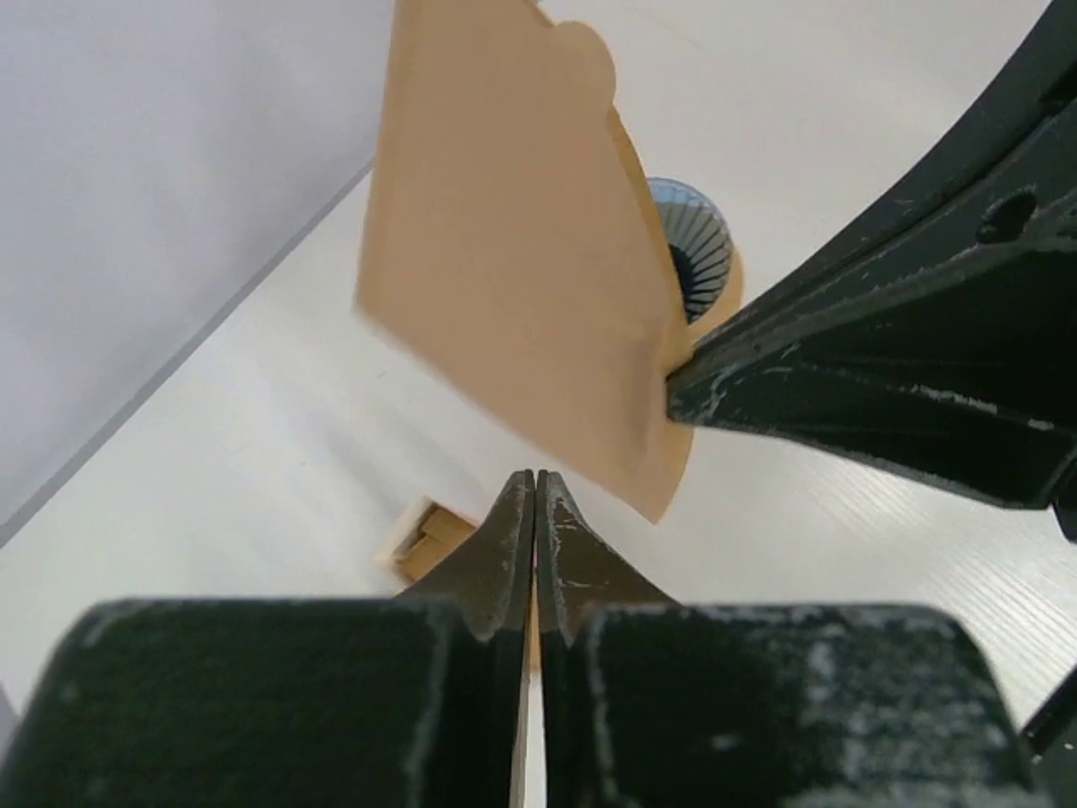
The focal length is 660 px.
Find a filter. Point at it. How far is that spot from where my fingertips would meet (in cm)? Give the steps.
Where the fingertips would meet: at (536, 487), depth: about 14.9 cm
Filter: at (694, 226), depth: about 40.2 cm
Forward = object depth - fingertip depth = 40.2 - 14.9 = 25.3 cm
Right of the fingertips: about 9.4 cm
Down from the fingertips: about -13.0 cm
Straight-line distance = sqrt(forward^2 + right^2 + down^2) = sqrt(25.3^2 + 9.4^2 + (-13.0)^2) = 30.0 cm
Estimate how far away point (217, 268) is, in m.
0.639
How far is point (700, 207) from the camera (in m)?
0.385
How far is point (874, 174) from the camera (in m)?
0.538
